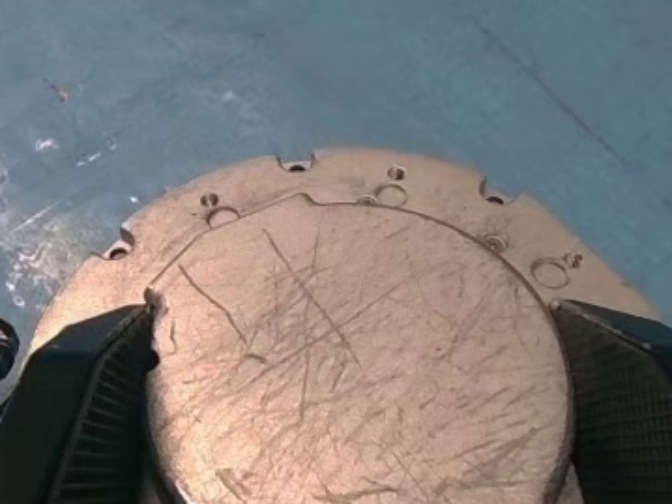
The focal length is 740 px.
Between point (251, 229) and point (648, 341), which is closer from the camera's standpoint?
point (648, 341)

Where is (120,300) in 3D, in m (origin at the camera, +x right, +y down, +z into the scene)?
(-0.032, 0.007, 0.107)

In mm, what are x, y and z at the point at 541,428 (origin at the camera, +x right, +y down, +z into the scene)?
(25, 21, 92)

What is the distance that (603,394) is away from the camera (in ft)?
0.299

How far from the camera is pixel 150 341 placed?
0.327 feet

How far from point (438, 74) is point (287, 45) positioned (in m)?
0.043

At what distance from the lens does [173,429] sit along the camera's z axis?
0.301 ft

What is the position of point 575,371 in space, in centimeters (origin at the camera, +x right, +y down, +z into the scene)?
(3.1, 1.5, 9.8)

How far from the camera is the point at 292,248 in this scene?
0.109 meters

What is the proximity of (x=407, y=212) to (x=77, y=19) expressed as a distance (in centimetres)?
15.0

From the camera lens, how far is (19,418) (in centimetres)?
7.2

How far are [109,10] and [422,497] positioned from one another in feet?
0.601

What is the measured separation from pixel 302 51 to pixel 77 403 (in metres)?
0.149

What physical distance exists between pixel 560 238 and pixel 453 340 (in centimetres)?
3.1

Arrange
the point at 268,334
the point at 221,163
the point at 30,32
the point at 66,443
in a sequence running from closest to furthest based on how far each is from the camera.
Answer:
the point at 66,443
the point at 268,334
the point at 221,163
the point at 30,32

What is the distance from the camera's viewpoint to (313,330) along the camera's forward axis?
3.96 inches

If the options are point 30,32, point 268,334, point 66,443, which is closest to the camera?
point 66,443

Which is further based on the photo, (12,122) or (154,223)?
(12,122)

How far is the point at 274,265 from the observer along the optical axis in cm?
10.7

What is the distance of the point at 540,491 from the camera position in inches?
3.46

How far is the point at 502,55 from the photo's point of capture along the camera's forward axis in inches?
7.84

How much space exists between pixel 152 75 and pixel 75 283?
10.5cm

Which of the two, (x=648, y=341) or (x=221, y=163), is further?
(x=221, y=163)
